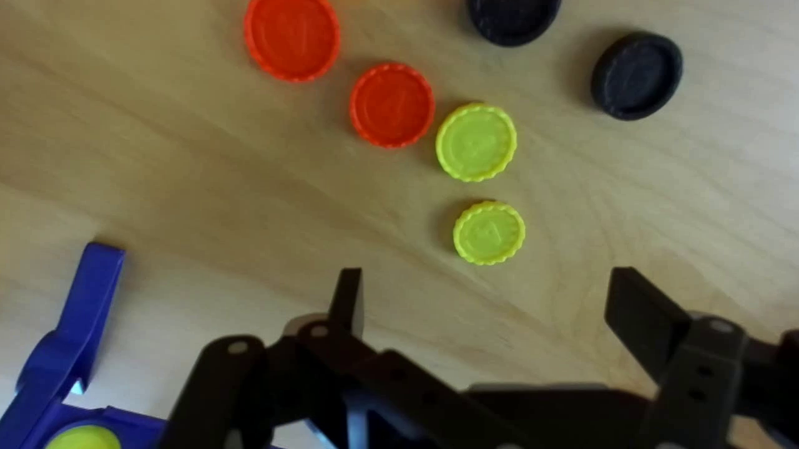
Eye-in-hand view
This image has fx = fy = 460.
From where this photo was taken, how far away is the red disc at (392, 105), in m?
roughly 0.172 meters
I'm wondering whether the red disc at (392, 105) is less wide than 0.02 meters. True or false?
false
